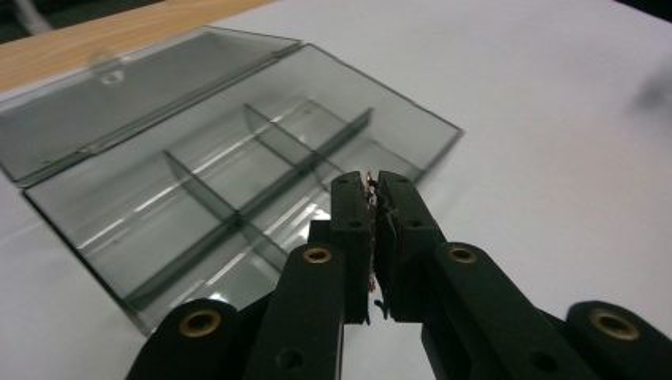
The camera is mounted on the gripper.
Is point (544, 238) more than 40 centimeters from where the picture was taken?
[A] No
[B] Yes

[A]

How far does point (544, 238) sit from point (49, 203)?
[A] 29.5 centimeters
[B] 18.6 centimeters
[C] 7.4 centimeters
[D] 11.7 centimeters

[A]

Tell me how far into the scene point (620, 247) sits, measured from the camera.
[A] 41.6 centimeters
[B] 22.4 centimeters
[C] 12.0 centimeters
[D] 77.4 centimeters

[B]

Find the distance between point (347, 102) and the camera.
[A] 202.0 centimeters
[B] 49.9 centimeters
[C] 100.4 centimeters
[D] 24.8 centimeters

[D]

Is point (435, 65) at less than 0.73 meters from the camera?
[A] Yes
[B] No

[A]

